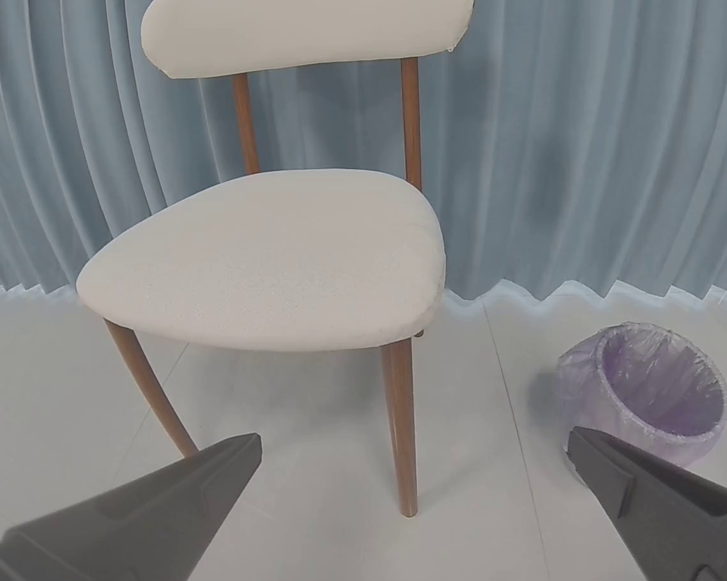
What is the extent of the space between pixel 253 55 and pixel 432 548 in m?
0.776

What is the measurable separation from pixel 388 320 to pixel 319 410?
1.620 ft

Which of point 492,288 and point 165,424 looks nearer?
point 165,424

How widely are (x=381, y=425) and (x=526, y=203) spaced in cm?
60.7

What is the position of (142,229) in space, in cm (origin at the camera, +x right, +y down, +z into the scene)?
(-28.1, -7.3, 37.8)

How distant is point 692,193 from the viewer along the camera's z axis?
1.905 ft

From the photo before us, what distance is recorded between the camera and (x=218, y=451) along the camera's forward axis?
0.271ft

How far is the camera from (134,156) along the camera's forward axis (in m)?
0.666

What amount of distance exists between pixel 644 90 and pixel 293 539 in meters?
1.122

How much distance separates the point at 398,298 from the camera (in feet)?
0.792

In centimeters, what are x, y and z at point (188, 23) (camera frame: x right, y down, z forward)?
(-25.9, -36.6, 35.6)

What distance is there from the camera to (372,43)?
0.369 metres

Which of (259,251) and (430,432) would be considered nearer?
(259,251)

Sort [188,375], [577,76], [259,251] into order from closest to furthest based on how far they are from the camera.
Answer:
[259,251], [577,76], [188,375]

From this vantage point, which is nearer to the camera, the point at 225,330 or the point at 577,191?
the point at 225,330

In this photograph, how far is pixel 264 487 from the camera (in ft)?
1.736

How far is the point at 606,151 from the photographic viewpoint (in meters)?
0.619

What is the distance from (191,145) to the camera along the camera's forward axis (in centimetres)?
67.0

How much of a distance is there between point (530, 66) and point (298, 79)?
0.465 metres

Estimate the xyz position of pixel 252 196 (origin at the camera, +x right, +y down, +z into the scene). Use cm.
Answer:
(-15.2, -12.5, 43.3)

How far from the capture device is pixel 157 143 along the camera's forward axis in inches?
25.50

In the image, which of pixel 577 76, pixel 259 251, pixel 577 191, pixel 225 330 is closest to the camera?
pixel 225 330

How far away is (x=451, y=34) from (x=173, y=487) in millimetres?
467
